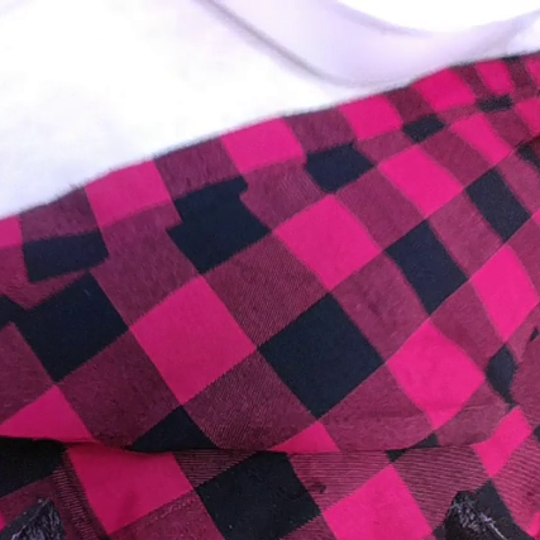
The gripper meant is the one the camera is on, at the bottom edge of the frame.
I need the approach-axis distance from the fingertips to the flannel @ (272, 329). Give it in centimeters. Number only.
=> 9.9
